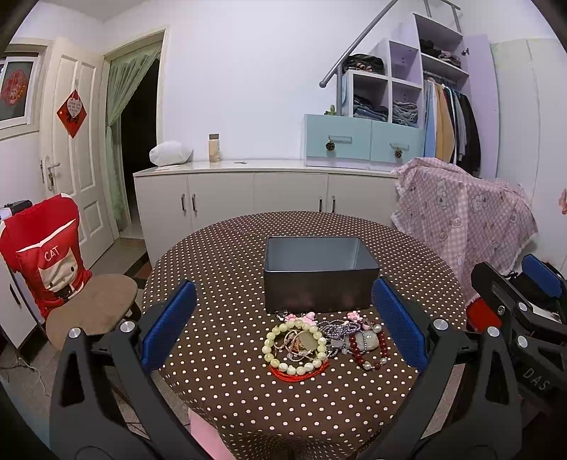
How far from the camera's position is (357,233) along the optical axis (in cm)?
49.4

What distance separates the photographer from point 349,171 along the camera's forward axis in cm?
106.5

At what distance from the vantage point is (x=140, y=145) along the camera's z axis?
5.882 feet

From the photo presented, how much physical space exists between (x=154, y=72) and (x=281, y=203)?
177.7 cm

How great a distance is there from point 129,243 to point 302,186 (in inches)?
72.56

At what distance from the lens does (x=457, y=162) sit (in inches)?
40.47

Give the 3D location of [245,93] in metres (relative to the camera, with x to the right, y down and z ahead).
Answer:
(-0.275, -0.878, 1.333)

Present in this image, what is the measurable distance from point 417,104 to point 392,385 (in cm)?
145.4

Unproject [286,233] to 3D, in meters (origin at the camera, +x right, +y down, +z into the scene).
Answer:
(0.003, 0.030, 0.492)

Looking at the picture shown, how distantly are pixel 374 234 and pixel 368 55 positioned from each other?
1126 mm

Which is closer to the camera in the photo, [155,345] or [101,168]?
[155,345]

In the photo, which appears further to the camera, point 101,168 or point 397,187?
point 101,168

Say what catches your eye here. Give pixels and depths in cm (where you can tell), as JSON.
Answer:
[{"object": "round table", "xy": [227, 389], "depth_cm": 15.3}, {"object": "box", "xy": [321, 274], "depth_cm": 23.8}, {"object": "dark red bead bracelet", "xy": [369, 352]}, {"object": "pale green bead bracelet", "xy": [296, 345]}]

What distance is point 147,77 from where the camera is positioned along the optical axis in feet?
4.74

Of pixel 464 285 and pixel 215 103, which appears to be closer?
pixel 464 285

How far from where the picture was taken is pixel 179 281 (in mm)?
305

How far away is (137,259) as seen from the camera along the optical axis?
61.46 inches

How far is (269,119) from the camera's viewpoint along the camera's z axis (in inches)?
54.93
